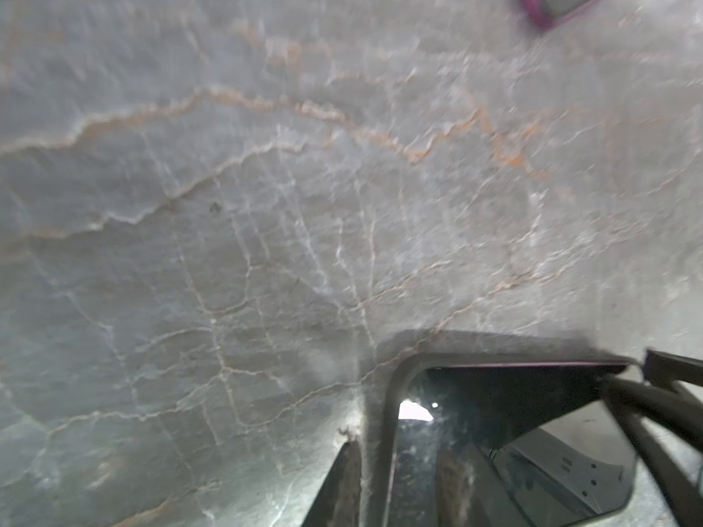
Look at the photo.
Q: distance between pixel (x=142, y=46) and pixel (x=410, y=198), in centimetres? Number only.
8.7
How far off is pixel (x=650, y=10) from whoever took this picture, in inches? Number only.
6.4
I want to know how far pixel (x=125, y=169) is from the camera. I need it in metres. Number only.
0.098
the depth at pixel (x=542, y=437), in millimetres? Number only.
134
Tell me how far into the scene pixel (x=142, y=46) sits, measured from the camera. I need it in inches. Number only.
3.9
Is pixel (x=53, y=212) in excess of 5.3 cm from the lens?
Yes.
